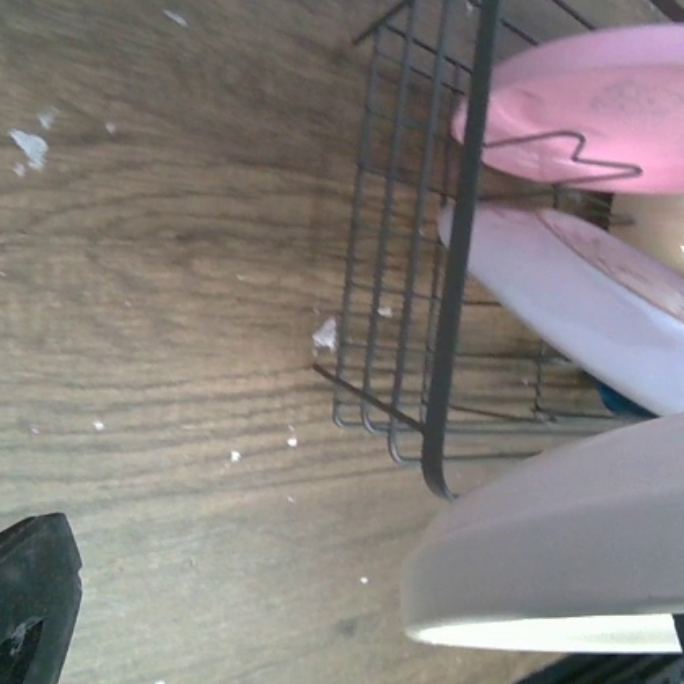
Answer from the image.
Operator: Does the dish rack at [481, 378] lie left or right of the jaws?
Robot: right
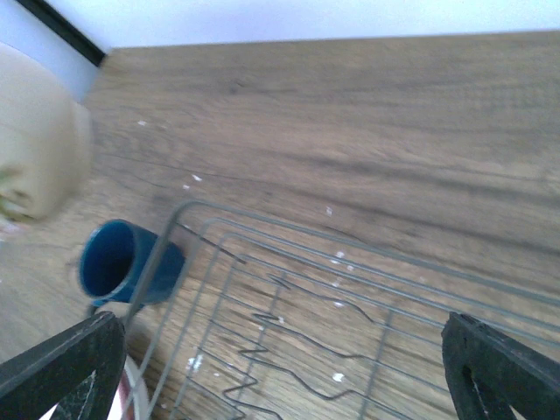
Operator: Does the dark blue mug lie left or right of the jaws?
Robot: left
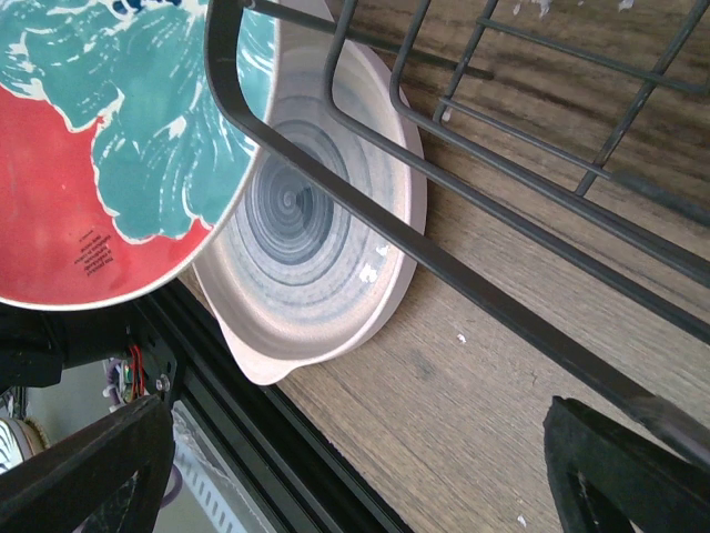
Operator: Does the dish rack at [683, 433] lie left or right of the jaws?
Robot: right
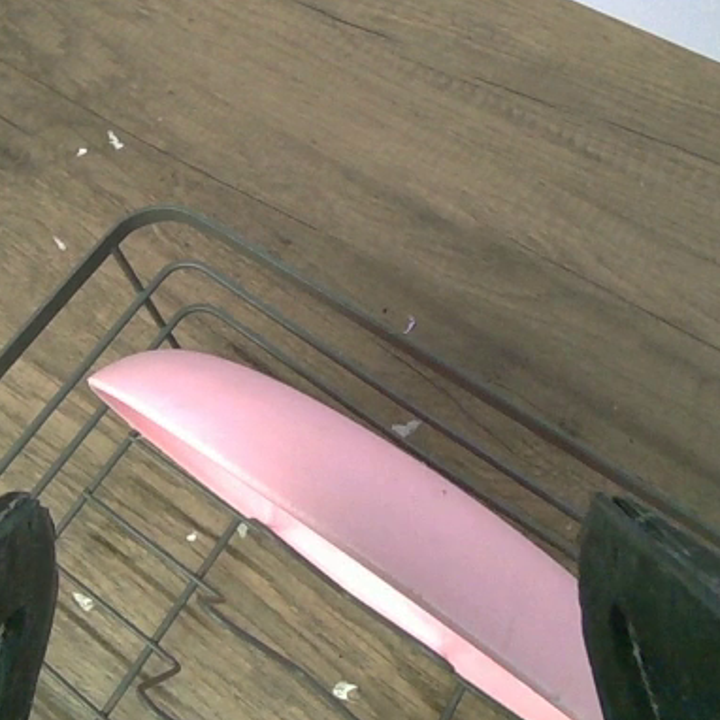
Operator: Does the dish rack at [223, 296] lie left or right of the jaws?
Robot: left
